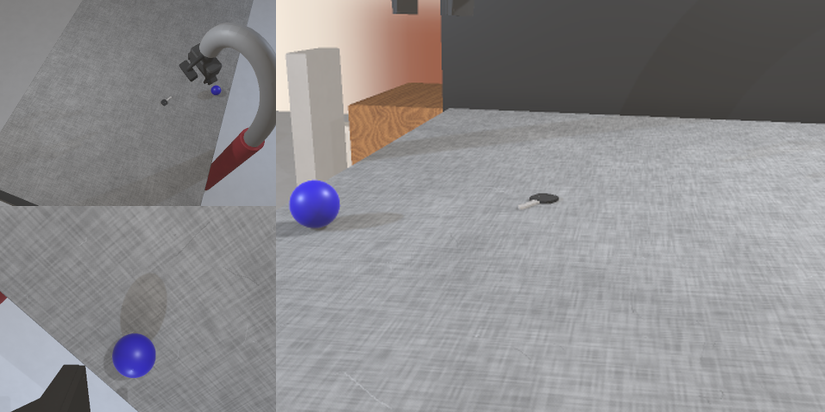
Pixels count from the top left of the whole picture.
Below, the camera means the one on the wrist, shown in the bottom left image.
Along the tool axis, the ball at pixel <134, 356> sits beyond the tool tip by 13.8 centimeters.
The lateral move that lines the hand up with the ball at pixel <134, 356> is 3.5 centimeters left.
